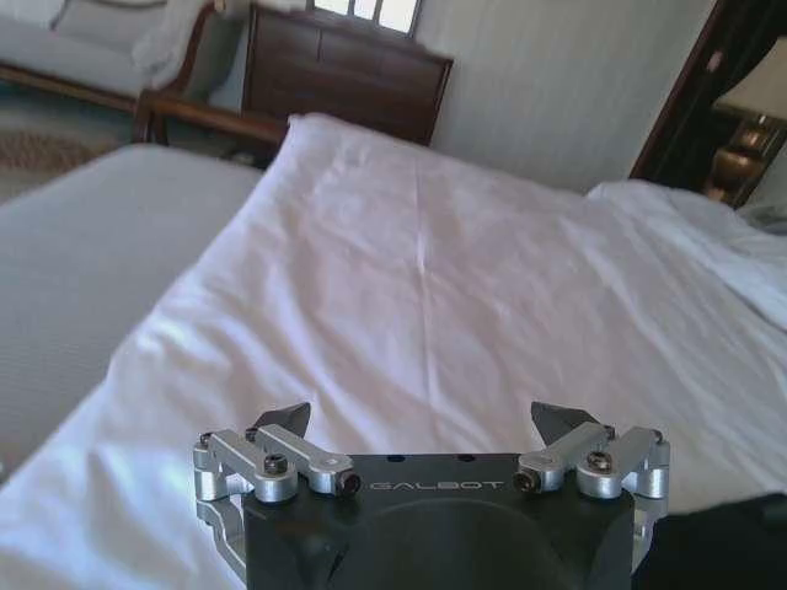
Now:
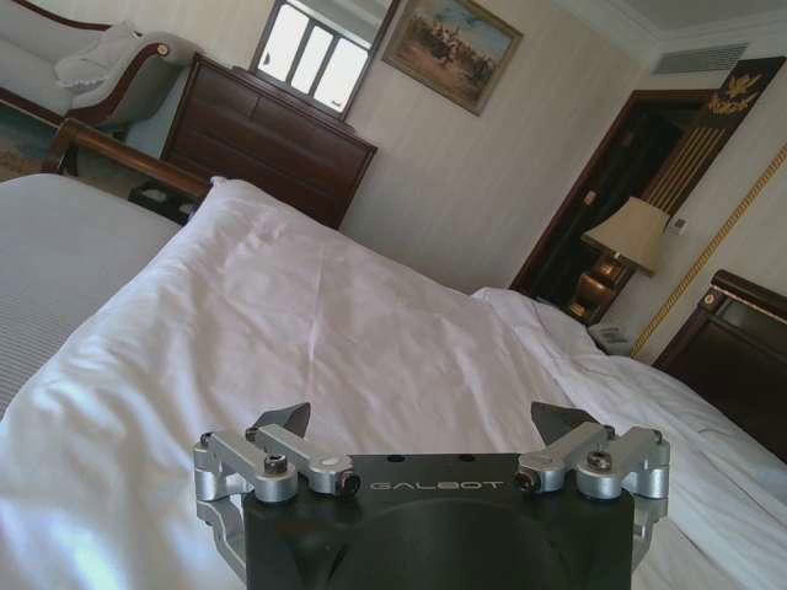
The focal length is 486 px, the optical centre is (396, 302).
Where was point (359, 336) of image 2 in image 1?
[471, 245]
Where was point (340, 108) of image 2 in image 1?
[406, 28]
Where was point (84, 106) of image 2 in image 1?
[162, 84]
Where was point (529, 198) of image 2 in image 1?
[636, 79]
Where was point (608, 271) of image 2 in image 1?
[752, 139]
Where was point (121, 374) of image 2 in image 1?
[220, 308]
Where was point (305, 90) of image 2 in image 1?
[368, 16]
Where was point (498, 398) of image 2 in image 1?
[647, 294]
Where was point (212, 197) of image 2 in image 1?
[291, 135]
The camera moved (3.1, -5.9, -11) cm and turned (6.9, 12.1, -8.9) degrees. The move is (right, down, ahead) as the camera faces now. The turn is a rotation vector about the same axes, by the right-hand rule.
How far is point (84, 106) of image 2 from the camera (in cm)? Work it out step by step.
Same point in image 1: (162, 84)
Lens distortion: small
With the camera's turn undone = (162, 84) rotated by (-6.9, -12.1, 8.9) degrees = (74, 85)
Parallax in y = 85 − 106 = -21 px
Pixels from centre = 85 − 302 = -217 px
Depth = (focal length × move down − pixels from centre × move ahead) / parallax = (486 × (-5.9) − (-217) × (-11)) / (-21) = (-2867.4 − 2387) / (-21) = -5254.4 / (-21) = 250.2 cm
